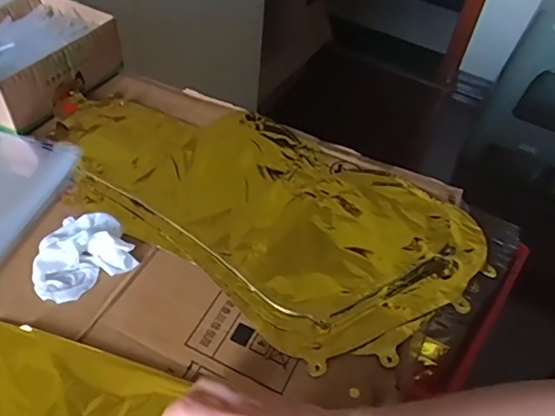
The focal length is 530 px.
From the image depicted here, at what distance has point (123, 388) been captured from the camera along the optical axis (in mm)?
401

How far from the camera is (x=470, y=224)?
1.877ft

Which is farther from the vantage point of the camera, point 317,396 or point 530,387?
point 317,396

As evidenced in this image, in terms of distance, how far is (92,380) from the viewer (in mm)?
402

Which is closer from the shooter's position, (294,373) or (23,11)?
(294,373)

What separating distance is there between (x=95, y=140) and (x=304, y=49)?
118.5 centimetres

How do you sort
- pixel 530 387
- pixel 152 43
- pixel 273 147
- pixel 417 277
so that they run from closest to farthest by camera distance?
pixel 530 387, pixel 417 277, pixel 273 147, pixel 152 43

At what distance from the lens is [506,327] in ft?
4.46

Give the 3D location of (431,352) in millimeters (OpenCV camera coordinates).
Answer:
(242, 227, 824)

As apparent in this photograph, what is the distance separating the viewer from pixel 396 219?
0.55m

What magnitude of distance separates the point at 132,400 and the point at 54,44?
422 mm

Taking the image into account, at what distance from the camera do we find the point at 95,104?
627 millimetres

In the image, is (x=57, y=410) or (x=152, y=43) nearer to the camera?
(x=57, y=410)

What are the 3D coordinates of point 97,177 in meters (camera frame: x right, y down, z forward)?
(-0.190, -0.032, 0.558)

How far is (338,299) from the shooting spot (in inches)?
18.85

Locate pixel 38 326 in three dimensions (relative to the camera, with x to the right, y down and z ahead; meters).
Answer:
(-0.197, 0.098, 0.431)

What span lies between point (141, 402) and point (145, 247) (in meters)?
0.15

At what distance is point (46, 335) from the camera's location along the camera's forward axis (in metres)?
0.42

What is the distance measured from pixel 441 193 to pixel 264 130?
0.720ft

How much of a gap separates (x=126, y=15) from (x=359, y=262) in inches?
23.23

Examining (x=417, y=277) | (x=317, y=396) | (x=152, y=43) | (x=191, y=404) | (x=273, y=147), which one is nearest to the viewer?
(x=191, y=404)

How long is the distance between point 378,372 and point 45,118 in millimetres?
466

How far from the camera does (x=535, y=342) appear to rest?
1342mm
